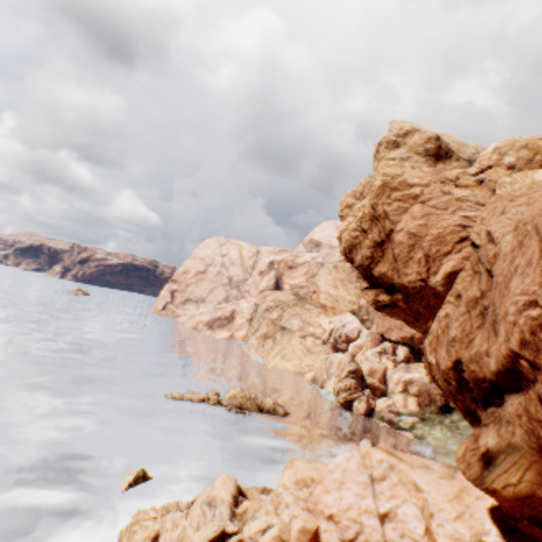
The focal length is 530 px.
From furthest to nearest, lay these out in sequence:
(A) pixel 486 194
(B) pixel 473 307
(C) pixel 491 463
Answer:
(A) pixel 486 194, (B) pixel 473 307, (C) pixel 491 463

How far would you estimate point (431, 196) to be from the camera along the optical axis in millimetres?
56012

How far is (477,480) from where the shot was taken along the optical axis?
71.6 ft

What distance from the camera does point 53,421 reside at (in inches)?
2117

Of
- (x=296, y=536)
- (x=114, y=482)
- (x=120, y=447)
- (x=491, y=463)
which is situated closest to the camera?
(x=491, y=463)

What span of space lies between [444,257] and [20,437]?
43.3 metres

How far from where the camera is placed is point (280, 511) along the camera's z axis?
3077 centimetres

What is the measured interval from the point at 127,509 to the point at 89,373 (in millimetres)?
38859

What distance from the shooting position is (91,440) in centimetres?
5082

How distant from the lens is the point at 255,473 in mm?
51892

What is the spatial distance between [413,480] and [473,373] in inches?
324

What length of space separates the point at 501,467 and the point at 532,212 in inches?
383

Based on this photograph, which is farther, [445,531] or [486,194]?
[486,194]

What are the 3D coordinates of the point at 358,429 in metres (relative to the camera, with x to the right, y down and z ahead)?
(12.06, 22.04, 76.51)

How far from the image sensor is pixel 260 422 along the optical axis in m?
69.1

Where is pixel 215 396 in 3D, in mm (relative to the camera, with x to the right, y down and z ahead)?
(-7767, 16985, 72852)

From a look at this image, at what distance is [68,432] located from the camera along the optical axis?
5154 cm

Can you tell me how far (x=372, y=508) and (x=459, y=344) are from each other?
9966 millimetres

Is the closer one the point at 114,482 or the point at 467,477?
the point at 467,477

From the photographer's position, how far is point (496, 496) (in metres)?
21.5

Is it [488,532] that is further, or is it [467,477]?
[488,532]

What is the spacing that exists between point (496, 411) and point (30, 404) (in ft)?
166

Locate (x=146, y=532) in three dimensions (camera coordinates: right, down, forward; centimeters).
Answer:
(-755, 1561, 3224)
